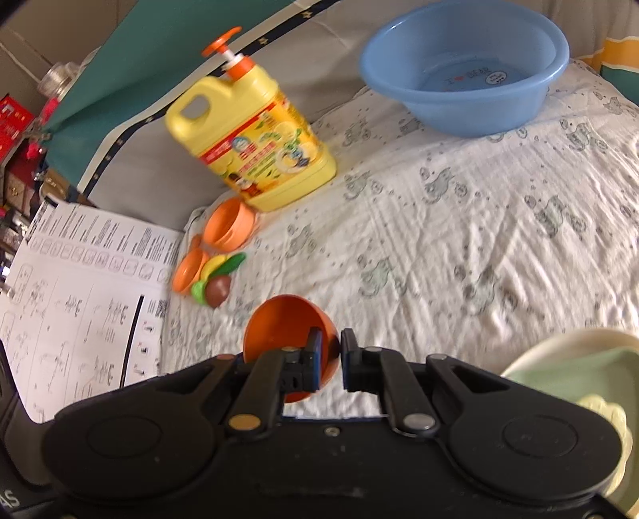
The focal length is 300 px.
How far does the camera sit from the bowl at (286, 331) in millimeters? 167 millimetres
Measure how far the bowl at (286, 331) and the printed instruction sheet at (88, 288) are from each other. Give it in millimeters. 627 millimetres
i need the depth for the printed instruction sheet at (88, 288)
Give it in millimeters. 506 millimetres
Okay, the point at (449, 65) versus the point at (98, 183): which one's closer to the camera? the point at (449, 65)
